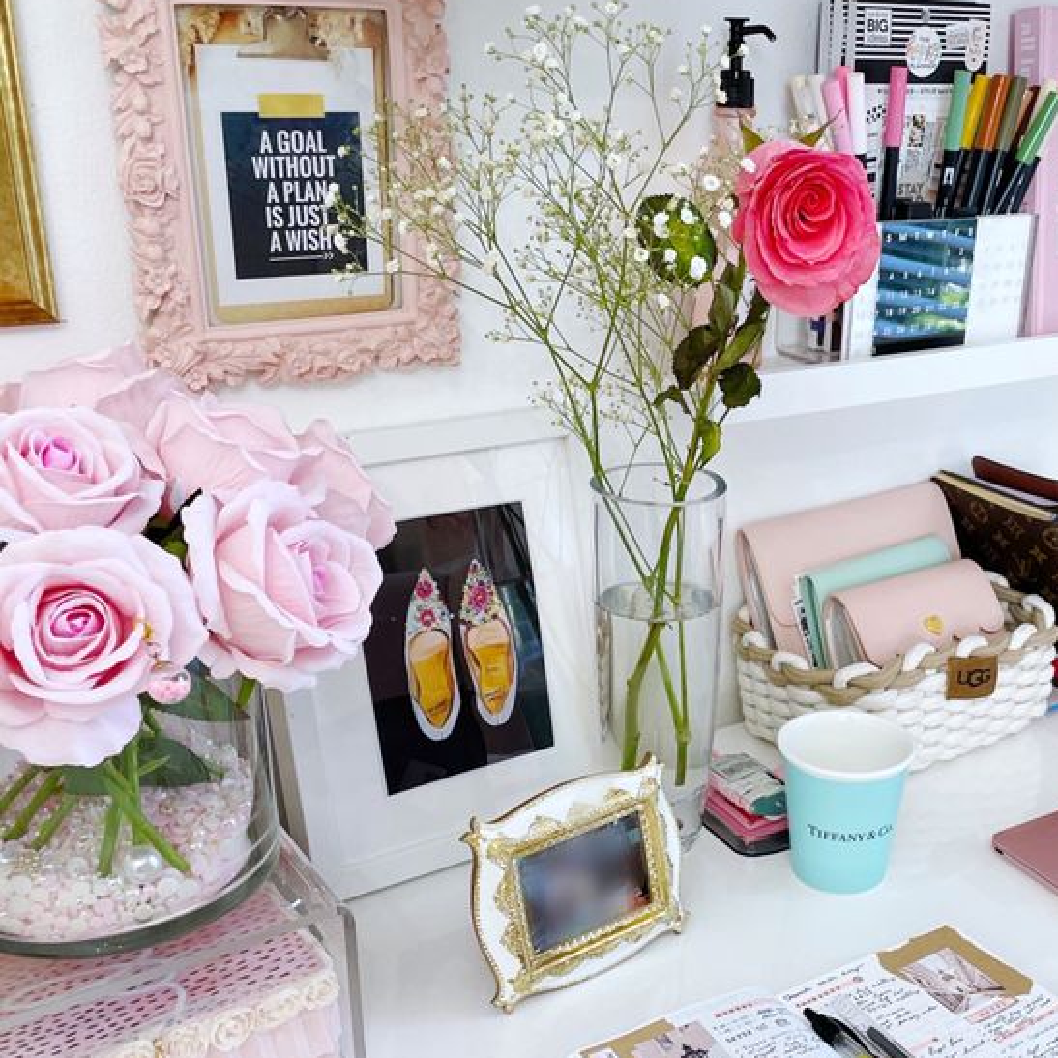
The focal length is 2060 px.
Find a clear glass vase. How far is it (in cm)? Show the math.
Position in the image: (660, 627)
Edge pixels: (652, 465), (683, 844)
Span in pixels = √((683 − 652)² + (844 − 465)²) = 380 px
Real span ≈ 21.6 cm
Distance = focal length × real span ÷ span in pixels = 2060 × 21.6 ÷ 380 = 117.1 cm
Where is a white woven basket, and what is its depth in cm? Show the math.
Position in the image: (915, 683)
Edge pixels: (741, 695), (1051, 675)
Span in pixels = √((1051 − 741)² + (695 − 675)²) = 311 px
Real span ≈ 19.4 cm
Distance = focal length × real span ÷ span in pixels = 2060 × 19.4 ÷ 311 = 128.5 cm
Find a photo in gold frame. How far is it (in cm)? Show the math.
Position in the image: (575, 881)
Edge pixels: (490, 969), (662, 786)
Span in pixels = √((662 − 490)² + (969 − 786)²) = 251 px
Real span ≈ 13.1 cm
Distance = focal length × real span ÷ span in pixels = 2060 × 13.1 ÷ 251 = 107.5 cm
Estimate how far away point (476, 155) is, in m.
1.116
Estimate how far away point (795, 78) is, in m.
1.196
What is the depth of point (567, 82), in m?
1.122
